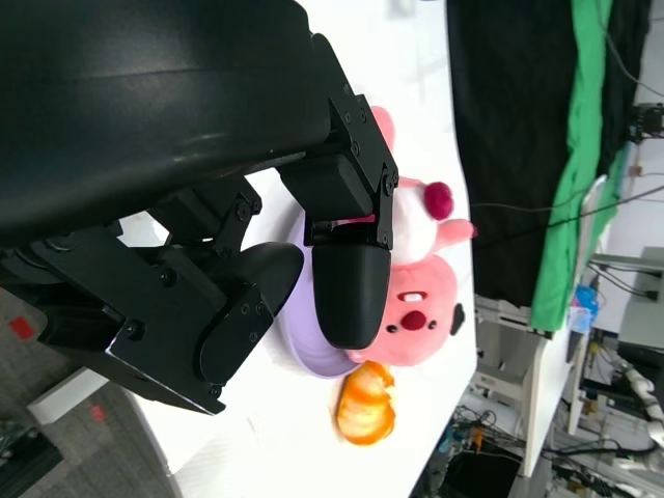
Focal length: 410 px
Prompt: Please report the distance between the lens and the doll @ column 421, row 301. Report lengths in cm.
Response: ~37cm.

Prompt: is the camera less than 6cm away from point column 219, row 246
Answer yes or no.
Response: No.

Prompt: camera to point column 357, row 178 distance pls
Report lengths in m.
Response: ~0.13m.

